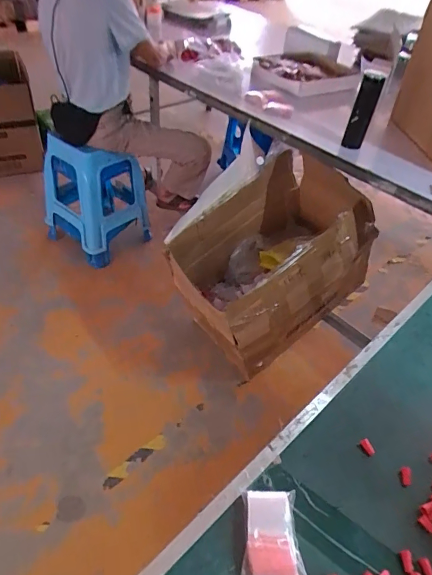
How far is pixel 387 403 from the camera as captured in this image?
688 millimetres

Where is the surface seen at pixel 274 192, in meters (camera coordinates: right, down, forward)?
(0.234, -0.378, 1.675)

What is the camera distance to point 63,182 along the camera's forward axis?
1934mm

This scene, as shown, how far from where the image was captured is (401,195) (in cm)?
124.2

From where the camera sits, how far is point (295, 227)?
70.56 inches

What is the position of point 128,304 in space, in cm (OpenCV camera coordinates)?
(-39.0, 7.5, 187.4)

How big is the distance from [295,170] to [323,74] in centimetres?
58.8

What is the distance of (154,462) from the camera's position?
1.358 metres

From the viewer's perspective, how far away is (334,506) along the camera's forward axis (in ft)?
1.858

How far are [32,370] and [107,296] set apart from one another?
17.14 inches

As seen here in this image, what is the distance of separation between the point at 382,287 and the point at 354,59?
4.331 ft

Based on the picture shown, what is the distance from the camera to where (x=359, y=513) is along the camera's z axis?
0.559 m

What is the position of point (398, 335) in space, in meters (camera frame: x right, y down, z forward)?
(0.346, 0.090, 0.798)

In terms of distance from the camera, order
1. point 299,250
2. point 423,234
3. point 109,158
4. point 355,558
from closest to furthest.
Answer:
point 355,558, point 299,250, point 109,158, point 423,234

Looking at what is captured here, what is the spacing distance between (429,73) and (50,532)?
1.834 meters

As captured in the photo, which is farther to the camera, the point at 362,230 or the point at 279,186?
the point at 279,186

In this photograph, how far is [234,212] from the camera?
1.547 m

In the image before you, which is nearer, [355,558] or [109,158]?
[355,558]

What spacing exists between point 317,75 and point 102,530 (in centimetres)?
195.4

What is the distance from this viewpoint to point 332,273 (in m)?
1.398

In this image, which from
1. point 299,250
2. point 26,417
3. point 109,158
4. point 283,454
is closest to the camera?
point 283,454

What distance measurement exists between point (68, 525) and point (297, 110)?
1644 mm

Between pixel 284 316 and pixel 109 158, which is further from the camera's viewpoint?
pixel 109 158
